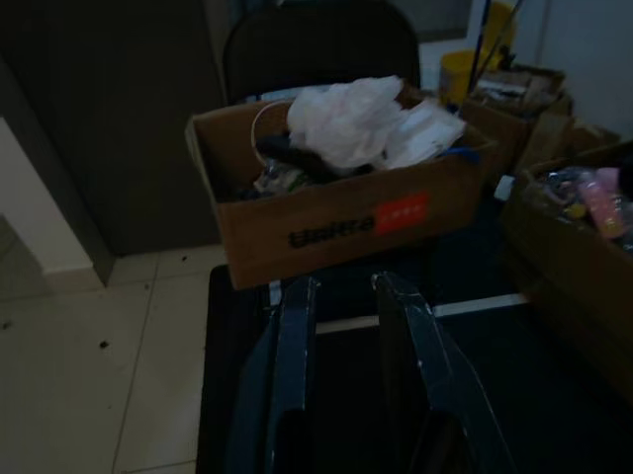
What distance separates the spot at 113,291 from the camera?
1.204m

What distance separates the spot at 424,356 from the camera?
0.072m

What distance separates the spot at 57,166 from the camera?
1.051m

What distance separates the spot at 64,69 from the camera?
0.934m

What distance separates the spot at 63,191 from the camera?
1.066m

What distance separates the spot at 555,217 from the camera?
0.871m

